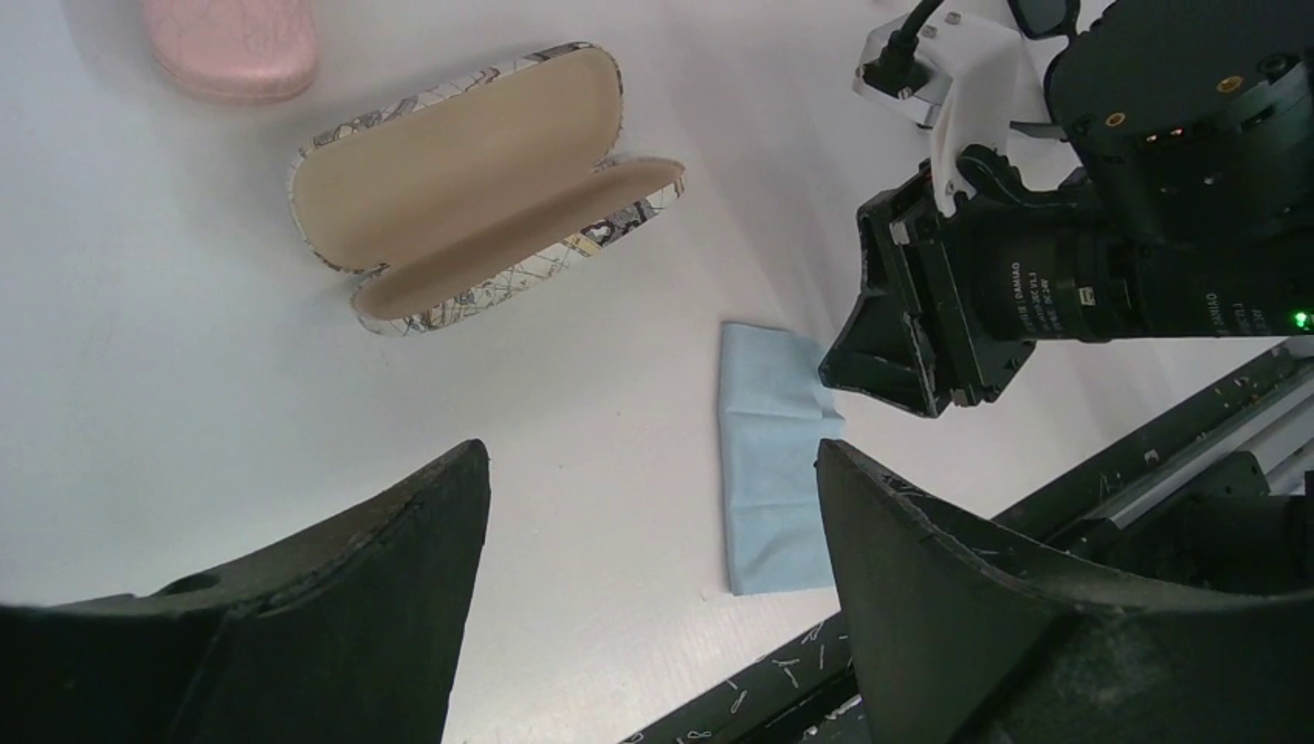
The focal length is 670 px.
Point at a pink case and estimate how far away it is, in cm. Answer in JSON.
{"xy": [234, 45], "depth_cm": 26.0}
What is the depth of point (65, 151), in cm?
25.5
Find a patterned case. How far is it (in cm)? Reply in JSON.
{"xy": [595, 236], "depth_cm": 27.8}
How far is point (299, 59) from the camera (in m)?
0.274
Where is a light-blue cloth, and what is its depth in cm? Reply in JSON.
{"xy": [778, 403], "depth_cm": 35.5}
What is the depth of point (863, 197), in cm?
41.4
